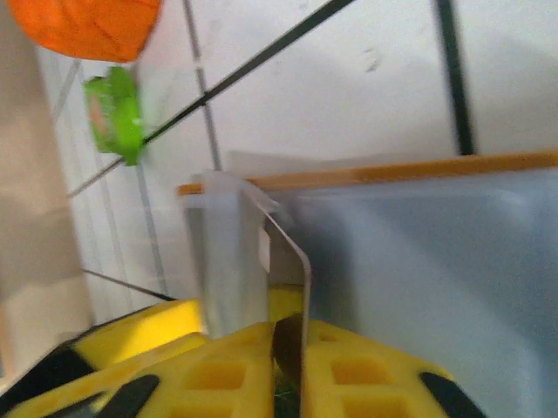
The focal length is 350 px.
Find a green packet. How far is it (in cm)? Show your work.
Location: (111, 97)
Edge pixels: (107, 74), (121, 155)
Span in pixels = √((121 − 107)² + (155 − 74)²) = 82 px
Physical span ≈ 4.4 cm
Distance from the camera = focal length × physical span ÷ span in pixels = 350 × 4.4 ÷ 82 = 18.8 cm
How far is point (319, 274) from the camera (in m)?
0.11
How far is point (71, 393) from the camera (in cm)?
11.0
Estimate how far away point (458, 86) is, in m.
0.07
